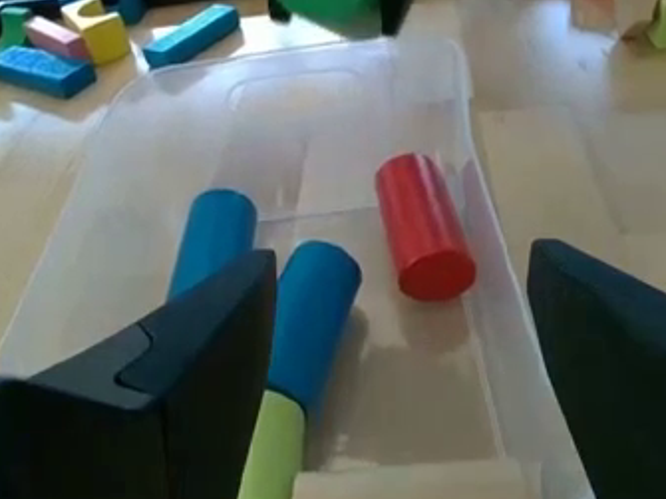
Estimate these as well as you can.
Moving a pointer rightward across the image, is the red cylinder at <432, 261> reached after the blue bar block at <319, 285>?
yes
Along the image's horizontal, which way should someone push the red cylinder at <432, 261> to move it toward the blue bar block at <319, 285>, left or right?
left
